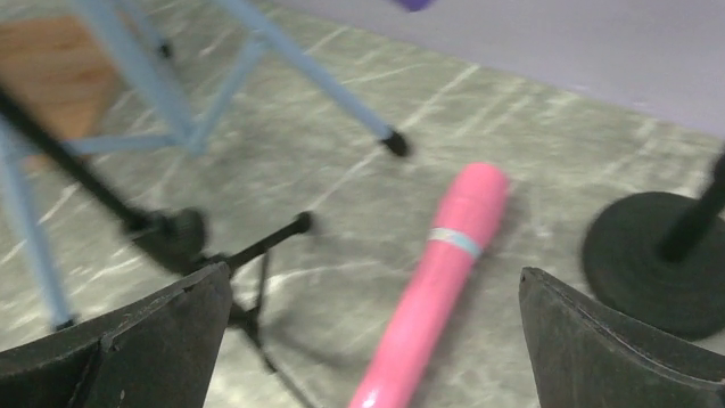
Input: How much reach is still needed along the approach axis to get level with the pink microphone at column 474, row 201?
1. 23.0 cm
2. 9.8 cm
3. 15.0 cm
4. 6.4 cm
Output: 3. 15.0 cm
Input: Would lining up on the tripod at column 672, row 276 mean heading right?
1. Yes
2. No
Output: 1. Yes
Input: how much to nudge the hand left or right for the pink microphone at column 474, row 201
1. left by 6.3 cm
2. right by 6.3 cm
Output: 2. right by 6.3 cm
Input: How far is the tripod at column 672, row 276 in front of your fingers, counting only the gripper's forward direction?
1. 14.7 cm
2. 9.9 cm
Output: 2. 9.9 cm
